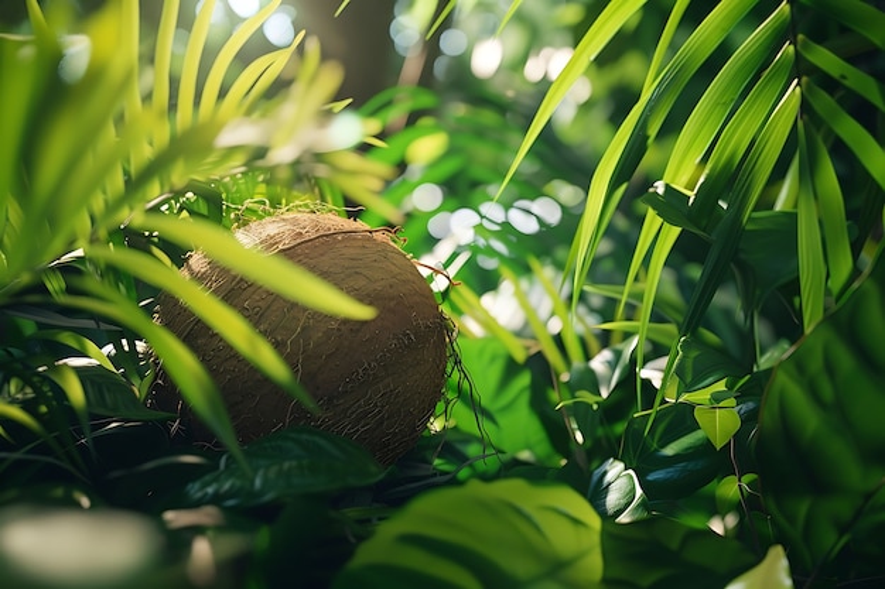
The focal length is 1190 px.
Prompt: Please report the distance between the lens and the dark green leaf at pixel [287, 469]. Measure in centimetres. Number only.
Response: 43.7

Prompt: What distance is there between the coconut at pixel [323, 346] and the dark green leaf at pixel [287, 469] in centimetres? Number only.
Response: 9.5

